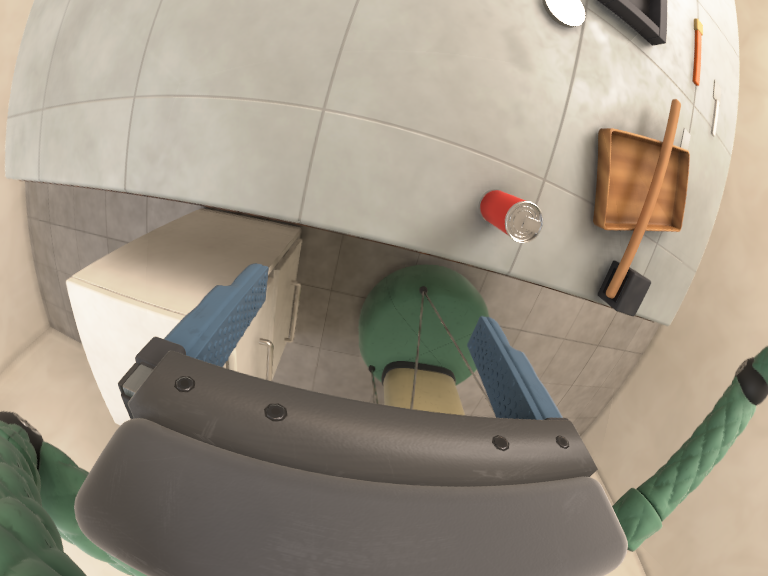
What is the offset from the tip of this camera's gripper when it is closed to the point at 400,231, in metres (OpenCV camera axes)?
(0.026, -0.083, 0.230)

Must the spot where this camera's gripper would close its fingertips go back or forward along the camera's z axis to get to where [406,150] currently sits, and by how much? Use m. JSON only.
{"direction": "forward", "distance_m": 0.186}

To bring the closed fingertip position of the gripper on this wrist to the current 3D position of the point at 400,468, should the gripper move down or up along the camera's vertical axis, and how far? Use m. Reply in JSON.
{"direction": "down", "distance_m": 0.023}

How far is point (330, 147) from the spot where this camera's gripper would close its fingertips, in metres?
0.261

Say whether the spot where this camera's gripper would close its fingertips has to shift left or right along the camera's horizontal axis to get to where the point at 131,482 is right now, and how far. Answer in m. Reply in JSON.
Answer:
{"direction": "left", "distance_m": 0.034}

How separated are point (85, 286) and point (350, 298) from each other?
3.124ft

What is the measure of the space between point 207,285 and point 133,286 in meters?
0.173

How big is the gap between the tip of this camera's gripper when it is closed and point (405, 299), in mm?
858

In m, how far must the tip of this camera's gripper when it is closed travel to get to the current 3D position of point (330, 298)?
1.097

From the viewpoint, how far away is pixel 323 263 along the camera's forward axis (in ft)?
3.807

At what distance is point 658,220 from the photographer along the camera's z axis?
0.370 metres

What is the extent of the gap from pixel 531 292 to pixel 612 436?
1.446m

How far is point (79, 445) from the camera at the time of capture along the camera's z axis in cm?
80.5

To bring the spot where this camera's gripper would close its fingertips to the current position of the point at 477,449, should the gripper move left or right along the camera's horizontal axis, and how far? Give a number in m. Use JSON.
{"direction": "right", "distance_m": 0.026}

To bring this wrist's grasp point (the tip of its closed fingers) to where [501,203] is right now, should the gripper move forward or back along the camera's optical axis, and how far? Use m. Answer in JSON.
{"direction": "forward", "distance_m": 0.157}

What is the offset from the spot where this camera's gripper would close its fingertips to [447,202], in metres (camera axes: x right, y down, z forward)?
(0.085, -0.119, 0.215)

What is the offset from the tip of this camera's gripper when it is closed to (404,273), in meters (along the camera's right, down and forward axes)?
(0.080, -0.064, 0.952)

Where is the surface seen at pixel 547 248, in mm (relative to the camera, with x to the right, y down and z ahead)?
(240, -58, 398)

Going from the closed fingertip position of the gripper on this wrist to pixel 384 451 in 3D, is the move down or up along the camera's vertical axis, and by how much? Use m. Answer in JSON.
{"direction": "down", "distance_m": 0.021}

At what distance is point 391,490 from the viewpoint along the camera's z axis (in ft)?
0.148
